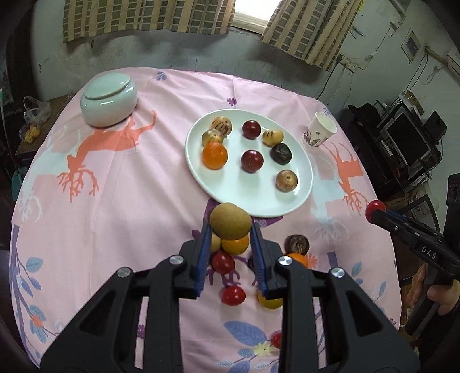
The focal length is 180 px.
Suppose the tan fruit near x=229, y=220 were placed in the paper cup's spot. Would it appear smaller in the camera image than it does now?

yes

A robot ignoring depth compares the image sizes of the paper cup and the tan fruit near x=229, y=220. Would it underestimate or overestimate the true size of the paper cup relative to the tan fruit near x=229, y=220?

underestimate

Splitting the picture with one vertical line so the tan fruit near x=229, y=220 and the paper cup land on different sides, which side gets the paper cup: right or left?

right

If the camera can't move and both are equally far away, which of the paper cup or the small red fruit near x=233, y=295 would need a more wide-angle setting to fill the picture?

the paper cup

Claim one says the tan fruit near x=229, y=220 is the smaller object; claim two says the paper cup is the smaller object. Which is wrong, claim two or claim one?

claim two

If the robot was trying to centre the pink cloth near x=112, y=198, did its aim overshoot to the left?

no

